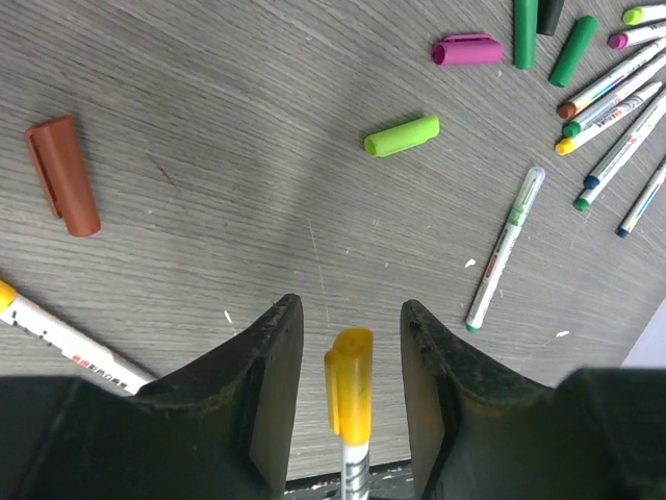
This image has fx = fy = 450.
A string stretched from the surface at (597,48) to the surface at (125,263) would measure three hundred twenty-one millimetres.
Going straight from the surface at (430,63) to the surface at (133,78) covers one hundred forty-one millimetres.
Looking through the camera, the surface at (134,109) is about one hundred sixty-seven millimetres away.
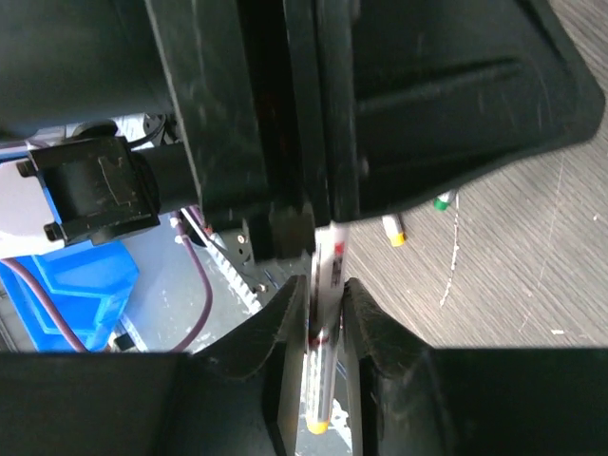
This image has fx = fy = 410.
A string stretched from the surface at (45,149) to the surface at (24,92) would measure two hundred seventy-five millimetres.
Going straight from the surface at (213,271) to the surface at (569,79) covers four hundred twenty millimetres.
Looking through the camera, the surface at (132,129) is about four hundred eighty-two millimetres away.
